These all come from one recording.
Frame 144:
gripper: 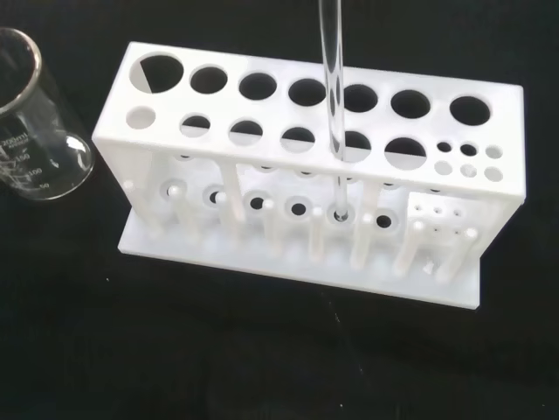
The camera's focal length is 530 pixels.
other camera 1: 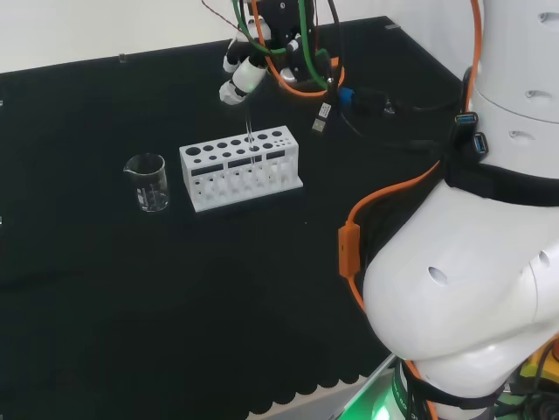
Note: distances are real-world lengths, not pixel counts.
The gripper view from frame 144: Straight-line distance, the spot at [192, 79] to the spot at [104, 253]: 12.9 centimetres.
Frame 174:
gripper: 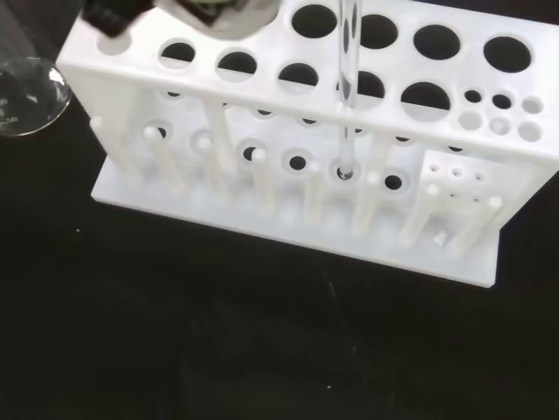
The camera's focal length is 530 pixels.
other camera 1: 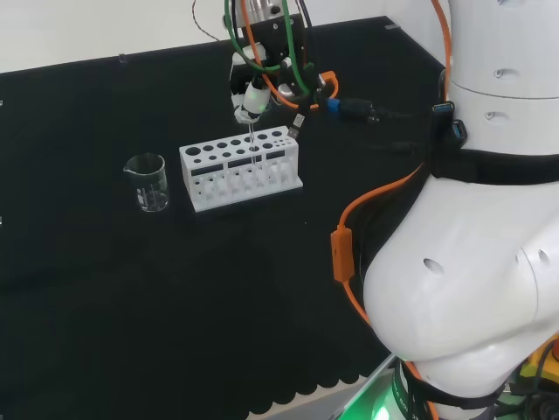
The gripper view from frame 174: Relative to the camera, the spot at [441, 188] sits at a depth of 29.2 centimetres.
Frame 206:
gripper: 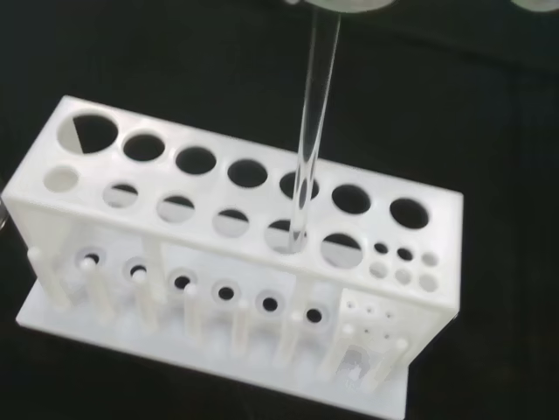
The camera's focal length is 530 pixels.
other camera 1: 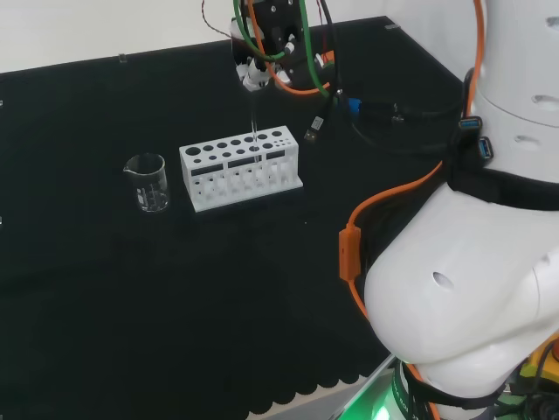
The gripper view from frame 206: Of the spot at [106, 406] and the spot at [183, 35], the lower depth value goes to the spot at [106, 406].
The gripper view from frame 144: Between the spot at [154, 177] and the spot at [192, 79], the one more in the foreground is the spot at [192, 79].
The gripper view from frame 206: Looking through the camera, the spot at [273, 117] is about 42.6 centimetres away.
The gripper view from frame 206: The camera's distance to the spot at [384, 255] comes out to 26.4 centimetres.
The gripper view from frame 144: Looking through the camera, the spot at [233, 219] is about 31.7 centimetres away.
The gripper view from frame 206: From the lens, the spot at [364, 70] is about 47.1 centimetres away.
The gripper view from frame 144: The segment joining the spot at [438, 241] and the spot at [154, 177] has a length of 19.2 centimetres.
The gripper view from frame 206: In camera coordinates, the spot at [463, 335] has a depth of 34.3 centimetres.
